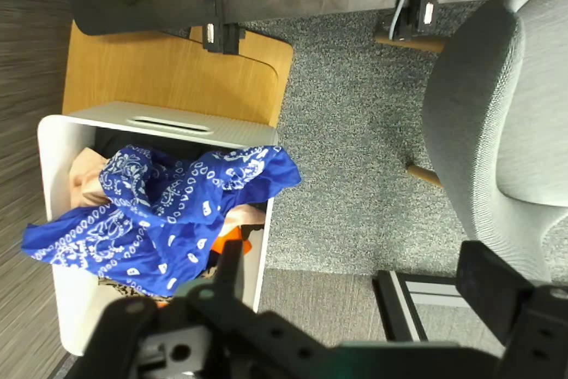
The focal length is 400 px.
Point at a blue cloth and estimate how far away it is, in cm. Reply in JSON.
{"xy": [137, 239], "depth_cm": 52.1}
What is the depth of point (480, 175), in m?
0.496
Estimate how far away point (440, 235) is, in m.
1.425
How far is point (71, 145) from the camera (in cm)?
53.5
